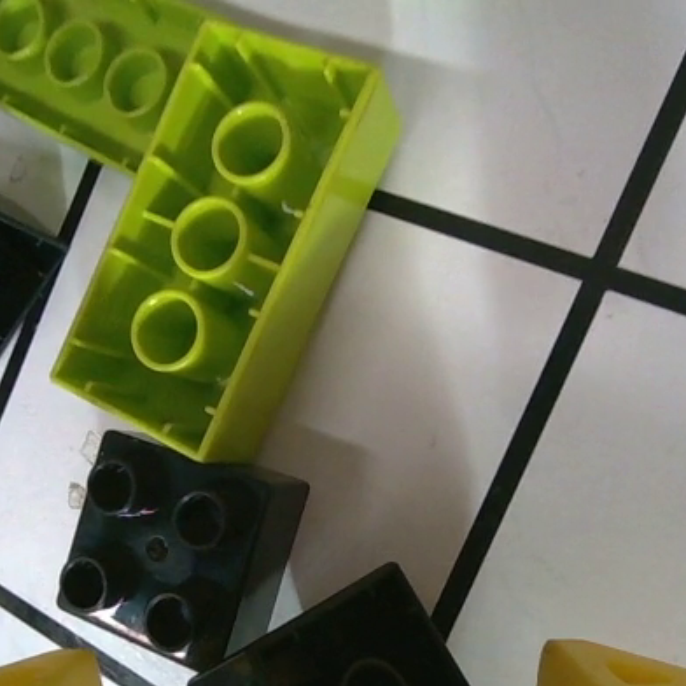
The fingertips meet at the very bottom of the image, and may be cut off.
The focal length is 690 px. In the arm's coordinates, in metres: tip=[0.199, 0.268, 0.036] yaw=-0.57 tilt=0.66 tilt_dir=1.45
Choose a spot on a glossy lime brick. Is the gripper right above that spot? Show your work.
Glossy lime brick: pixel (268, 156)
Going straight down, the gripper lands at: (315, 682)
Error right in the image ≈ -0.009 m
Error up in the image ≈ 0.081 m
Image right, in the arm's axes = (cos(yaw), sin(yaw)) = (cos(-0.57), sin(-0.57)) = (0.842, -0.540)
Image up, in the arm's axes = (-sin(yaw), cos(yaw)) = (0.540, 0.842)
Move = error right * image right + error up * image up = -0.009 * (0.842, -0.540) + 0.081 * (0.540, 0.842) = (0.036, 0.073) m
New position = tip + move = (0.199, 0.268) + (0.036, 0.073) = (0.235, 0.341) m
Distance to move = sqrt(0.036^2 + 0.073^2) = 0.081 m
Lined up (within 0.02 m)? 0.081 >= 0.02, so no
